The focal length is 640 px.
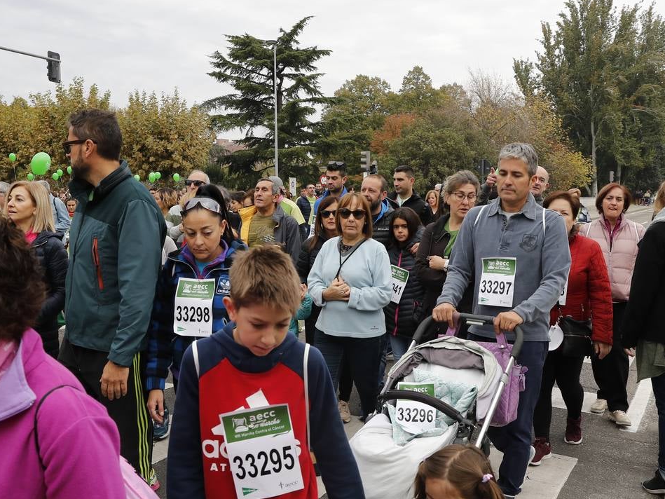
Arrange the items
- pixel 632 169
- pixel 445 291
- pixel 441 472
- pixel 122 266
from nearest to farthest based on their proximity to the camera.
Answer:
pixel 441 472
pixel 122 266
pixel 445 291
pixel 632 169

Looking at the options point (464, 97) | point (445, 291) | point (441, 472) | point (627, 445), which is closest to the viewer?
point (441, 472)

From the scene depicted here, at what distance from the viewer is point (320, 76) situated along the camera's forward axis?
1729 inches

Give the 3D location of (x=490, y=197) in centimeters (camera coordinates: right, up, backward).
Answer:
(194, 65, -805)

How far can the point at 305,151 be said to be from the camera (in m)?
43.9

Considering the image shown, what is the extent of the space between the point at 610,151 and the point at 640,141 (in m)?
2.65

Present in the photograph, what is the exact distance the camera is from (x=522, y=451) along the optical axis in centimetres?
406

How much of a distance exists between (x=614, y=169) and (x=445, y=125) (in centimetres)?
2195

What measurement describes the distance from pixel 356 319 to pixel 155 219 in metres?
1.96

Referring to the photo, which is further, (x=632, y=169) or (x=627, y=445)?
(x=632, y=169)

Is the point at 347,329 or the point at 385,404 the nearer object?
the point at 385,404

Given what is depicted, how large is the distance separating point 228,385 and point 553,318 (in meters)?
3.34

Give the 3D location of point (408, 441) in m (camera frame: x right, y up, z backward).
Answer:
(0.36, -0.93, -3.18)

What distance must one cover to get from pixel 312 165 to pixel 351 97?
23.3 meters

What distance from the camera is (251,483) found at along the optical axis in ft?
7.31

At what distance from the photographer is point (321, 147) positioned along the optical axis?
44.6m

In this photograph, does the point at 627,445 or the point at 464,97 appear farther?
the point at 464,97

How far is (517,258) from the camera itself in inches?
158

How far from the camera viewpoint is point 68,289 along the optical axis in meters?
3.47

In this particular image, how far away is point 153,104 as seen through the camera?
34607 mm

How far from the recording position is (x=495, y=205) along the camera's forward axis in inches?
165

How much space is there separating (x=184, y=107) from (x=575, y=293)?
3264 centimetres

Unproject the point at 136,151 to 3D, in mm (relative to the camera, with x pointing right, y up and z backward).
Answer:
(-10539, 5247, -33955)
